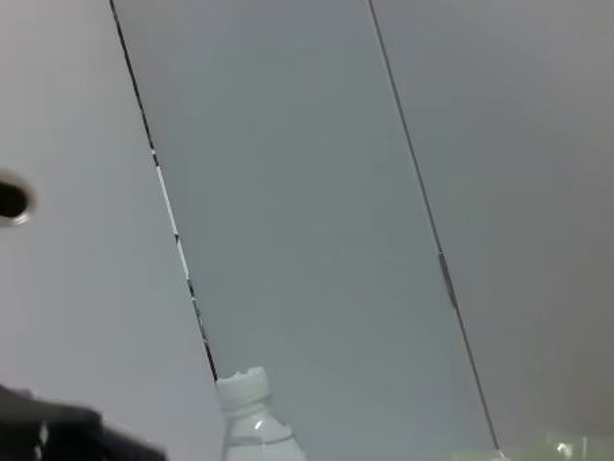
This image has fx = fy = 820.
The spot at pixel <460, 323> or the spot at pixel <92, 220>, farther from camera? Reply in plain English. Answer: Probably the spot at pixel <92, 220>.
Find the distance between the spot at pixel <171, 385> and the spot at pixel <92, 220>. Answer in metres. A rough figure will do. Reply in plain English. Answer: Around 0.21 metres, point to point.
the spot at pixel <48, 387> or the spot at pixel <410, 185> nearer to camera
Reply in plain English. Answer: The spot at pixel <410, 185>, I think.
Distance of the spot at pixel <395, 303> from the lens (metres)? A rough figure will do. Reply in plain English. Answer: Its depth is about 0.74 metres.
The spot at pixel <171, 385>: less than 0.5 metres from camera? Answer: No.
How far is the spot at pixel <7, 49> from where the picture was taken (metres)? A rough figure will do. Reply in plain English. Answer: Depth: 0.94 metres.
